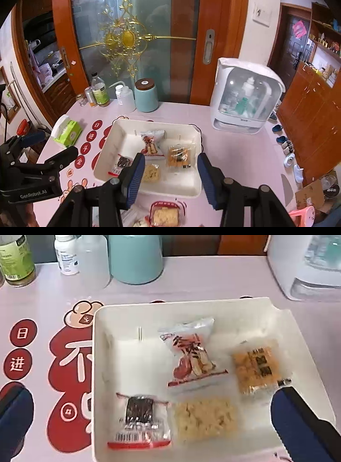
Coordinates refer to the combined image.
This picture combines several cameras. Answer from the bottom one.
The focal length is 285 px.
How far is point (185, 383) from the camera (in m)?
0.419
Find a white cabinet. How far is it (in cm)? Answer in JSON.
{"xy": [334, 236], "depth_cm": 45.7}
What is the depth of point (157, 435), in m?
0.373
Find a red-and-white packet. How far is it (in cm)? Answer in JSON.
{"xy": [193, 357], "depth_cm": 41.5}
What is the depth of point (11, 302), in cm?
54.6
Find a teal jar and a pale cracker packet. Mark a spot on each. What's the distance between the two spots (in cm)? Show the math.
Teal jar: pixel (135, 248), depth ≈ 51.7 cm
Pale cracker packet: pixel (204, 419), depth ≈ 36.9 cm
Difference across the image ≈ 28.4 cm
Depth difference = 51.7 - 36.9 = 14.8 cm
Total distance = √(difference across the image² + depth difference²) = √(28.4² + 14.8²) = 32.0 cm
